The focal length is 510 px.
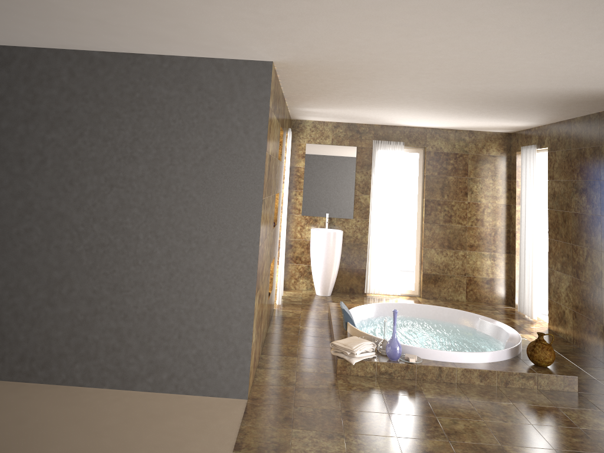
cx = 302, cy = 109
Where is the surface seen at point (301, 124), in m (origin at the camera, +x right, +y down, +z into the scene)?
(0.00, 0.23, 7.79)

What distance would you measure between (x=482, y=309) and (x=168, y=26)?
5.95 m

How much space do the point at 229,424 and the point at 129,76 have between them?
257 centimetres

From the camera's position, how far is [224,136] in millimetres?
3941

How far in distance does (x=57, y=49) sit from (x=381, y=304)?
446 cm

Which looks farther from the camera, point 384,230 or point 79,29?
point 384,230

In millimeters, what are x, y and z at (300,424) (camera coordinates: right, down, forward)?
(-10, 2072, 3352)

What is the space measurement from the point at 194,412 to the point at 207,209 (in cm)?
135

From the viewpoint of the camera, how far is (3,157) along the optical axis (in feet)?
13.0

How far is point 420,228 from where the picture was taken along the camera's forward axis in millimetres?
7643

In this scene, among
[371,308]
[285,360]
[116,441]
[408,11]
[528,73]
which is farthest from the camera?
[371,308]

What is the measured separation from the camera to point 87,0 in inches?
111

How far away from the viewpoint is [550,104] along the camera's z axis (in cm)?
509

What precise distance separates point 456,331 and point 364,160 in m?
2.81

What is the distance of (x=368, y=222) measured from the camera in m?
7.57

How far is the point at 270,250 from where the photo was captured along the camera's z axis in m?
5.03

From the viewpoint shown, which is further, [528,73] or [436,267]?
[436,267]

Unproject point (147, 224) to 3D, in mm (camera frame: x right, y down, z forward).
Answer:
(-1172, 872, 3858)

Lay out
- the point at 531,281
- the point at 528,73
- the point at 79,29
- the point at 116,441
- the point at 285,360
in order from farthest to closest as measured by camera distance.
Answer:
1. the point at 531,281
2. the point at 285,360
3. the point at 528,73
4. the point at 79,29
5. the point at 116,441

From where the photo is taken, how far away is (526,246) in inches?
269

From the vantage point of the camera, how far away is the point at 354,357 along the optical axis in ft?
14.0

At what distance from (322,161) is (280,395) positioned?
13.7 ft
